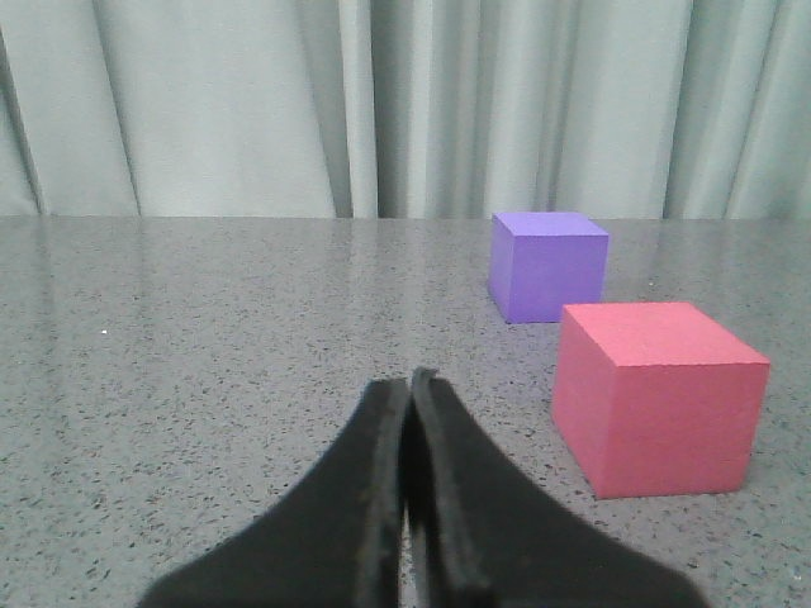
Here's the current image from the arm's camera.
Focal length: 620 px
The pinkish-red cube at (657, 398) is approximately 0.085 m in width.
The purple cube at (548, 256) is roughly 0.077 m across.
The camera is separated from the purple cube at (548, 256) by 0.390 m.
Going straight from the purple cube at (548, 256) to the pinkish-red cube at (657, 398) covers 0.167 m.
